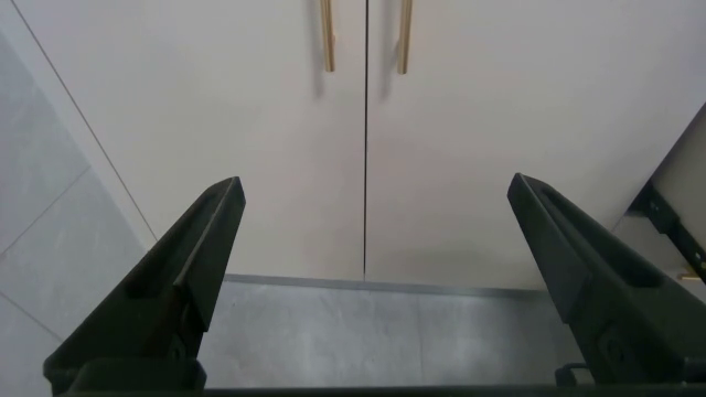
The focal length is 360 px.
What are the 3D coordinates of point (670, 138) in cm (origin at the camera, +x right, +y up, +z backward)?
(34.8, 6.8, -39.1)

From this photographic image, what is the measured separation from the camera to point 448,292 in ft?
2.401

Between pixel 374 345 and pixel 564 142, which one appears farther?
pixel 374 345

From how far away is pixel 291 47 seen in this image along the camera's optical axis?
35.6 centimetres

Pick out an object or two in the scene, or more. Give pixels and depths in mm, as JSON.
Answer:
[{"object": "cabinet doors", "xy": [366, 132], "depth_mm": 417}]

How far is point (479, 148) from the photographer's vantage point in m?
0.413

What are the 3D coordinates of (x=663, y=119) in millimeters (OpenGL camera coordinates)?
(329, 85, -377)

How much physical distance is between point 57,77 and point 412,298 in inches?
25.76

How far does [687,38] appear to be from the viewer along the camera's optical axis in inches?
12.80

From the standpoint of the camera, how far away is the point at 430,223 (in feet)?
1.677

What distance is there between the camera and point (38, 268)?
0.463 metres

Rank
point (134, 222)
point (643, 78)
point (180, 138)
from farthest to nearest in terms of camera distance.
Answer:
point (134, 222)
point (180, 138)
point (643, 78)

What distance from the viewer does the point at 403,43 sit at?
33.6 centimetres

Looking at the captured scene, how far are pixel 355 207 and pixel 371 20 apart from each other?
9.97 inches

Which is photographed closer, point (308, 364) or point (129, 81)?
point (129, 81)

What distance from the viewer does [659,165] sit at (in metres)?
0.449

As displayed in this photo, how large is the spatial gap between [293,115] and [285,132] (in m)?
0.030

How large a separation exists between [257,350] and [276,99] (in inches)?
19.92
